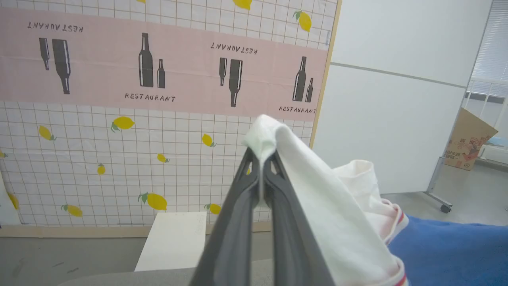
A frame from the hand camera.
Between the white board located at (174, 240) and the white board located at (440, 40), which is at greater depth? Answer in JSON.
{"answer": "white board located at (440, 40)"}
